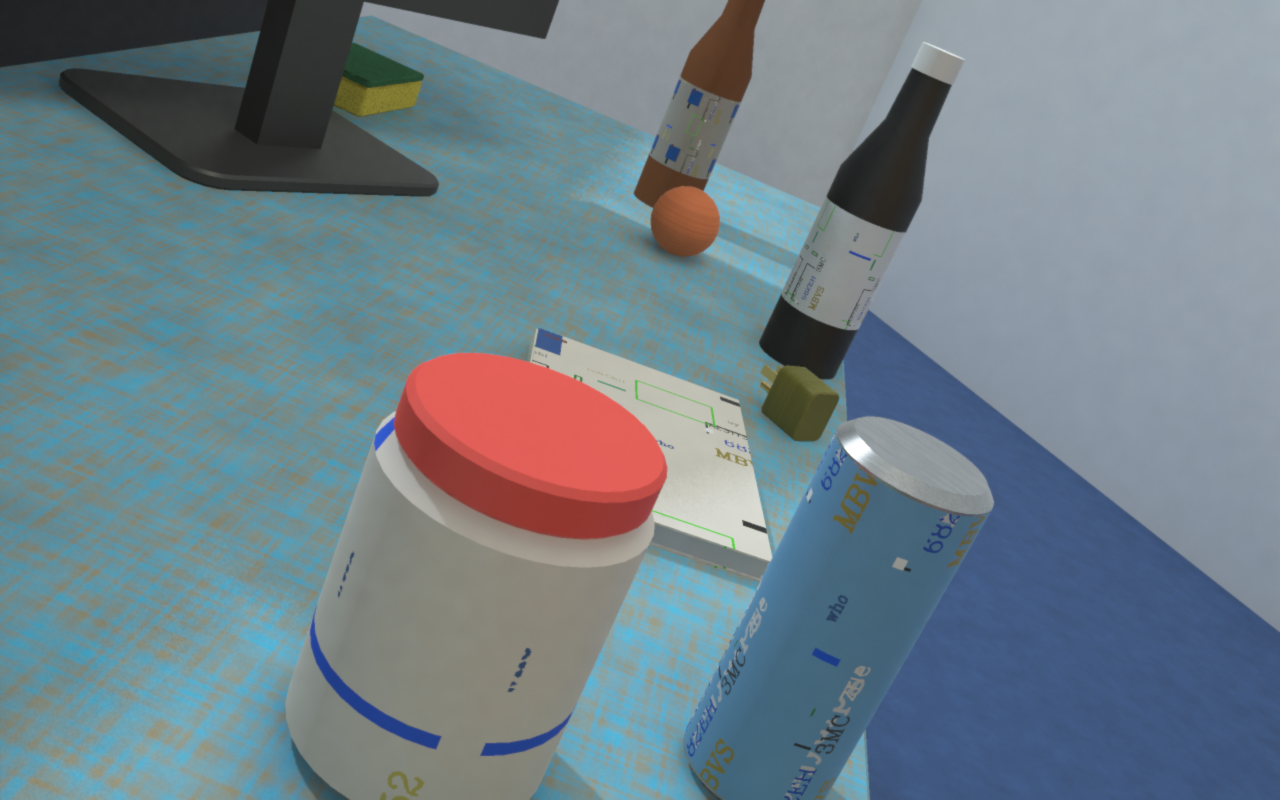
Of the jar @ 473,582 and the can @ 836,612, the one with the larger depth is the can.
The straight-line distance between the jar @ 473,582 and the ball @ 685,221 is 69 cm.
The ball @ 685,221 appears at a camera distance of 97 cm.
